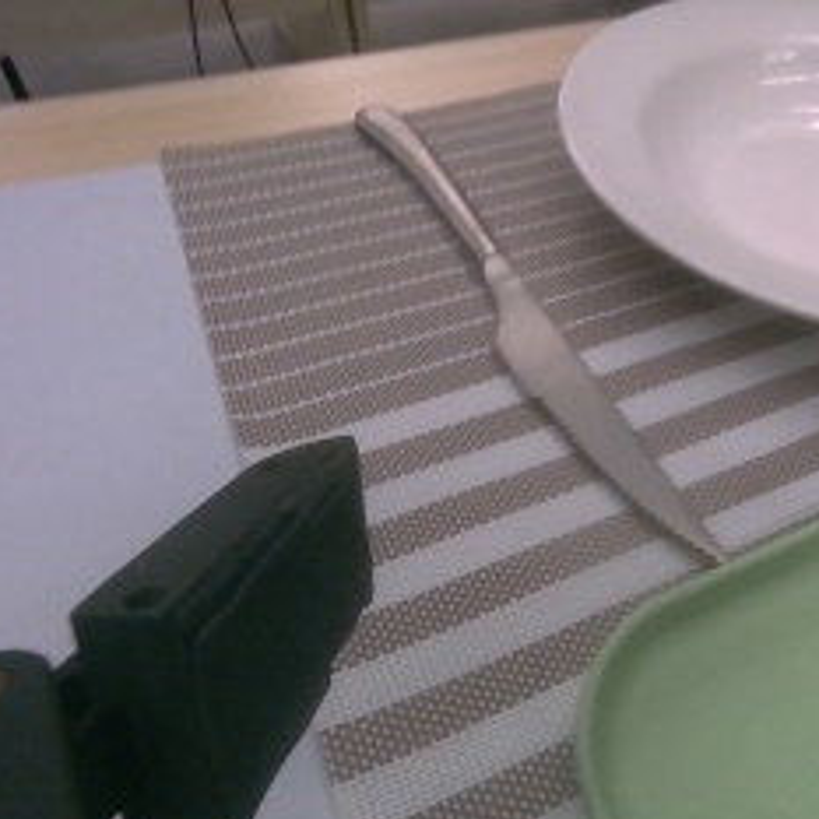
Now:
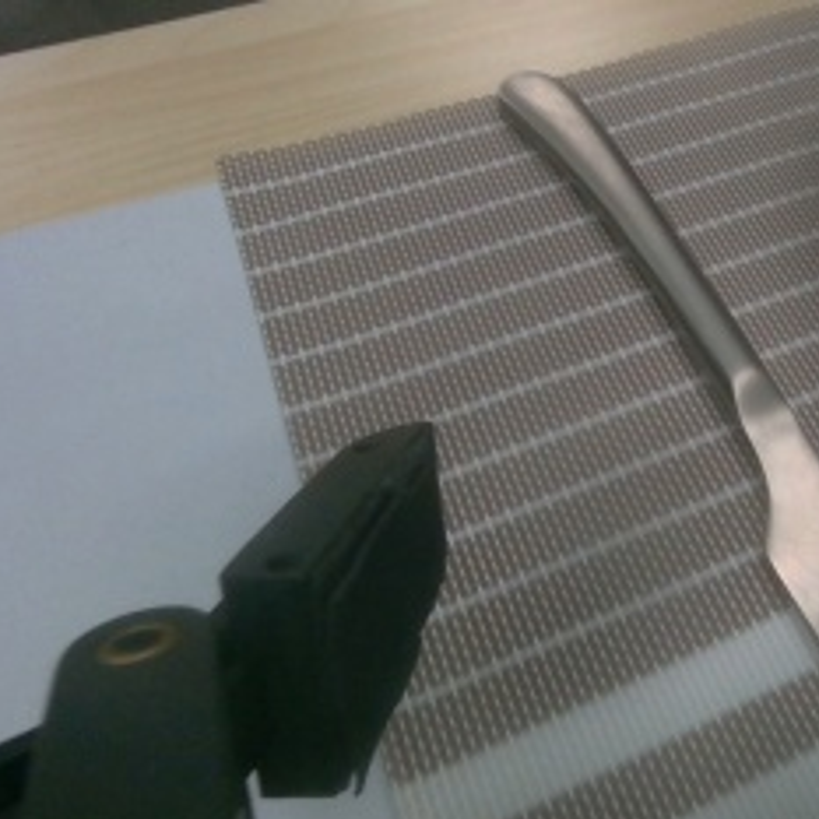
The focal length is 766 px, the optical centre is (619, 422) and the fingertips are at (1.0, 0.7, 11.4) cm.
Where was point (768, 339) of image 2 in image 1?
[514, 247]
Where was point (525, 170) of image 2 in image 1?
[369, 161]
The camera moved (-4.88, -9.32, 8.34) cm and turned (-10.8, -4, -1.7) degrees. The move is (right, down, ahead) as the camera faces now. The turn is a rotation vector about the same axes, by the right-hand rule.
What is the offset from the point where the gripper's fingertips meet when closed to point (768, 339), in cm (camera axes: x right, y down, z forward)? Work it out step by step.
Match in image 1: (514, 247)
Lens distortion: small
Corrected for the turn = (514, 247) rotated by (10.8, 4, 1.7) degrees = (571, 86)
Shift in y = 86 - 339 = -253 px
Pixels from centre = 86 - 422 = -336 px
Depth = (focal length · move down - pixels from centre · move ahead) / shift = (766 · (-9.32) - (-336) · 8.34) / (-253) = (-7139.12 - (-2802.24)) / (-253) = -4336.88 / (-253) = 17.1 cm
Right of the camera = (x - centre x) · depth / focal length = (768 - 619) · 17.1 / 766 = 3.3 cm
Down from the camera = (y - centre y) · depth / focal length = (339 - 422) · 17.1 / 766 = -1.9 cm
From the fingertips = (right, down, depth) - fingertips = (3.3, -1.9, 17.1) - (1.0, 0.7, 11.4) = (2.3, -2.6, 5.7) cm
Between the fingers? no
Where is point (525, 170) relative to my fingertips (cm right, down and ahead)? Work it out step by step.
Match in image 1: (369, 161)
Lens distortion: small
Corrected for the turn = (369, 161) rotated by (10.8, 4, 1.7) degrees = (418, -13)
Shift in y = -13 - 170 = -183 px
Pixels from centre = -13 - 422 = -435 px
Depth = (focal length · move down - pixels from centre · move ahead) / shift = (766 · (-9.32) - (-435) · 8.34) / (-183) = (-7139.12 - (-3627.9)) / (-183) = -3511.22 / (-183) = 19.2 cm
Right of the camera = (x - centre x) · depth / focal length = (525 - 619) · 19.2 / 766 = -2.4 cm
Down from the camera = (y - centre y) · depth / focal length = (170 - 422) · 19.2 / 766 = -6.3 cm
From the fingertips = (right, down, depth) - fingertips = (-2.4, -6.3, 19.2) - (1.0, 0.7, 11.4) = (-3.4, -7.0, 7.8) cm
Between the fingers? no
